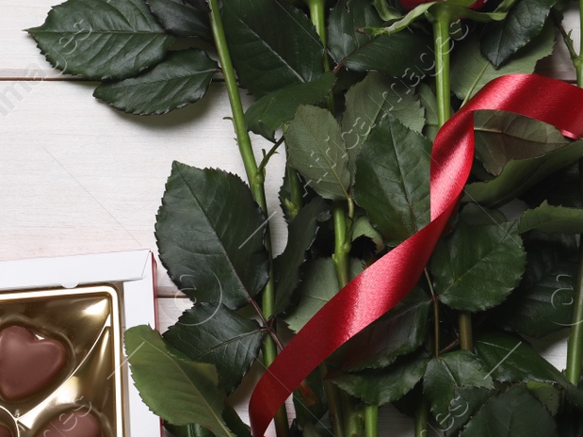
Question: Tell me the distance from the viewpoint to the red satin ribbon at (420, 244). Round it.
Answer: The depth is 21 inches.

